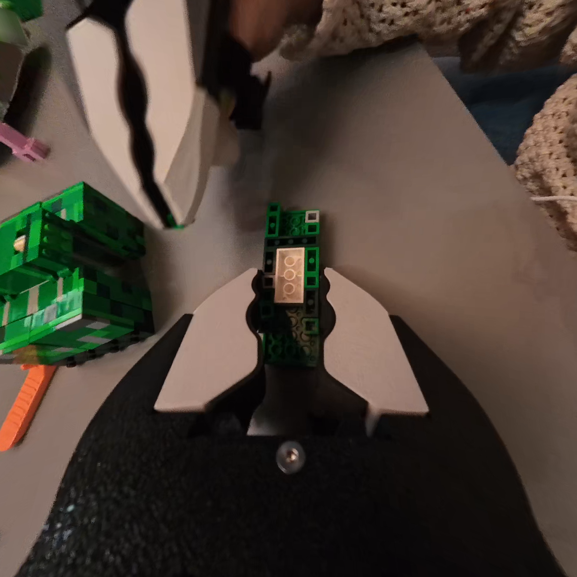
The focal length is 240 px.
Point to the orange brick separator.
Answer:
[25,406]

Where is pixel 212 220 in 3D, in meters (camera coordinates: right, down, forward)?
(-0.058, -0.052, 0.185)

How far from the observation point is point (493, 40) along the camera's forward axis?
19.4 cm

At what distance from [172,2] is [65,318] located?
0.145 metres

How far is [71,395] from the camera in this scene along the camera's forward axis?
166 millimetres

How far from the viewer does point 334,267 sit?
15.0 centimetres

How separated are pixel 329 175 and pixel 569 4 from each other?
0.197 metres

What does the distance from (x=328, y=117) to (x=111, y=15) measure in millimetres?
137

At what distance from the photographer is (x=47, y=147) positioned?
0.879ft

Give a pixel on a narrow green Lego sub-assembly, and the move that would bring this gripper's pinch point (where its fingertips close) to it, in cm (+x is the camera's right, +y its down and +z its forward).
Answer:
[291, 312], offset (0.1, 2.2, -1.2)

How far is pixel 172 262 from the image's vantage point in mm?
181

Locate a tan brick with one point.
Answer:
(289, 274)

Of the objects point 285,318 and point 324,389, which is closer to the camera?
point 324,389

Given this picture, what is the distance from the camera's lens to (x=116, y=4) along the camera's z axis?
0.350ft

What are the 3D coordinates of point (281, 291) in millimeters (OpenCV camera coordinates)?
(-4, 2, 133)

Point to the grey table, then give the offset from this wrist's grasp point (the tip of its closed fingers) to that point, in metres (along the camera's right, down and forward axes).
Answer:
[390,218], offset (0.063, -0.035, 0.007)

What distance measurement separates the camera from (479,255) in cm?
13.3

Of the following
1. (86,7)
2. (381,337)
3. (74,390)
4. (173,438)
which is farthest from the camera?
(74,390)

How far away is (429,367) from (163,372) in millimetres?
80

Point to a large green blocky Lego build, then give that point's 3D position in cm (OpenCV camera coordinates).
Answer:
[71,274], at (-11.9, -0.7, 13.2)

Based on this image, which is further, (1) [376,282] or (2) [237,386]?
(1) [376,282]

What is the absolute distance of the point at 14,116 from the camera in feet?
1.024
